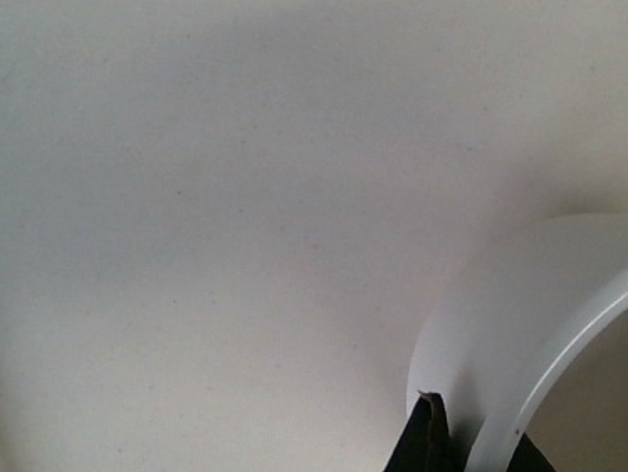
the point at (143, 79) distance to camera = 18 cm
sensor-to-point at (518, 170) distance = 18 cm
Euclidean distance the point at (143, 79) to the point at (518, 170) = 10 cm
